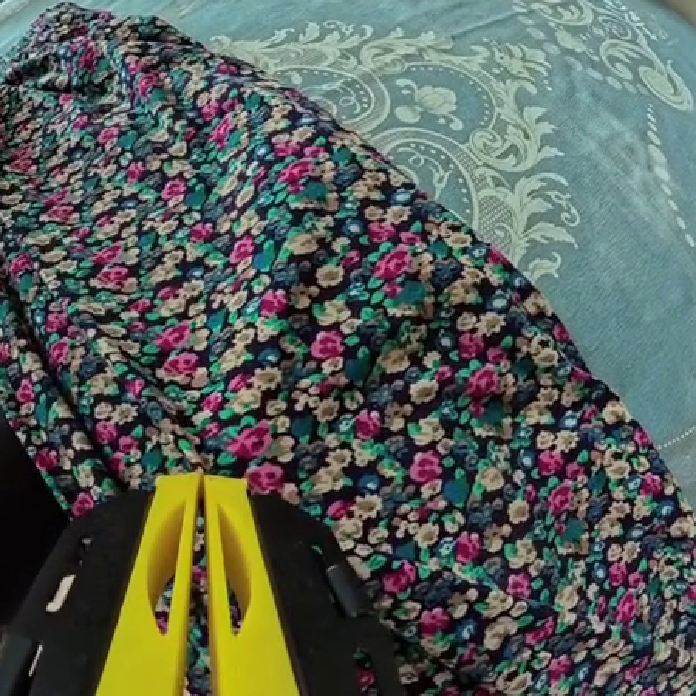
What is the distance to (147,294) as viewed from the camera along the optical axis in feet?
0.870

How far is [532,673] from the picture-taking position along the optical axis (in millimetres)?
206

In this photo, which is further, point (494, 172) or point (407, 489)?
point (494, 172)

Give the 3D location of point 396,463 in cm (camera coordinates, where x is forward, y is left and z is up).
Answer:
(24.4, -2.9, -6.2)

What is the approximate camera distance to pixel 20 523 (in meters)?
0.197

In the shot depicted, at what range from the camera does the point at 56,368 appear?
0.226 metres

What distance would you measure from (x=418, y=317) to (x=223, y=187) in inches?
5.97

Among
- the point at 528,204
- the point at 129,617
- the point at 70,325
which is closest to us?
the point at 129,617

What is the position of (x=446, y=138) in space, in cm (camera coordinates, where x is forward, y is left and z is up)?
(34.1, -8.4, 16.5)

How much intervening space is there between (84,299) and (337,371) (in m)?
0.166

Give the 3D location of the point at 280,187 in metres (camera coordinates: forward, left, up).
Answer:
(0.273, 0.036, 0.101)

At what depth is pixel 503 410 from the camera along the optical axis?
10.39 inches

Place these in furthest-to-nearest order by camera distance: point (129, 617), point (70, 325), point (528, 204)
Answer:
1. point (528, 204)
2. point (70, 325)
3. point (129, 617)

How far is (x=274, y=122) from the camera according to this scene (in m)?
0.285

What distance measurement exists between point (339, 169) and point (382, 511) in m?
0.208

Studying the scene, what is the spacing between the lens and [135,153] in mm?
296

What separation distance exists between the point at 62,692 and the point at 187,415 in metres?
0.202

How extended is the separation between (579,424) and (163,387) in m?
0.254

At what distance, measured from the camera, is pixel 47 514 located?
209 mm

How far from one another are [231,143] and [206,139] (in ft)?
0.078

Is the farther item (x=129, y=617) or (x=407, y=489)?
(x=407, y=489)

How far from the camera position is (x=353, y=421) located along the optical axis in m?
0.249
